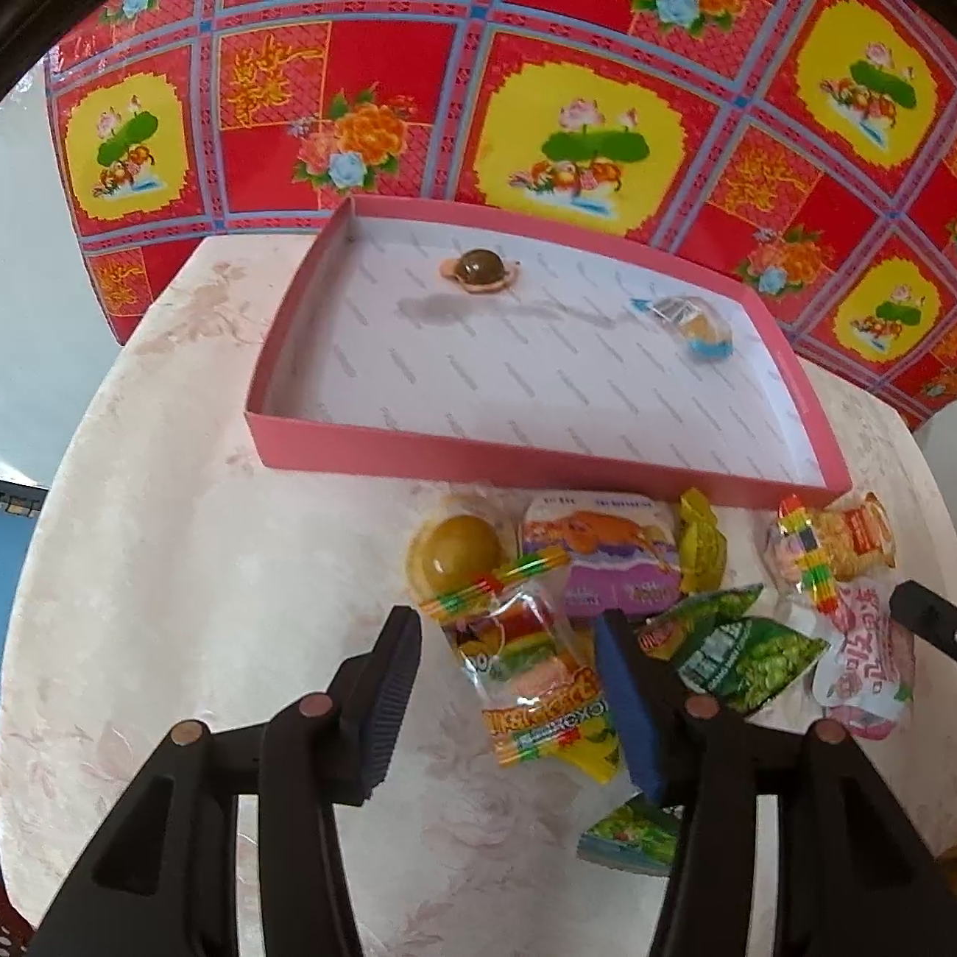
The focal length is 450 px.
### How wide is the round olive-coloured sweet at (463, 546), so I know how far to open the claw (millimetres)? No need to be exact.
28 mm

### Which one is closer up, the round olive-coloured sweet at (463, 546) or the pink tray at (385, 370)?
the round olive-coloured sweet

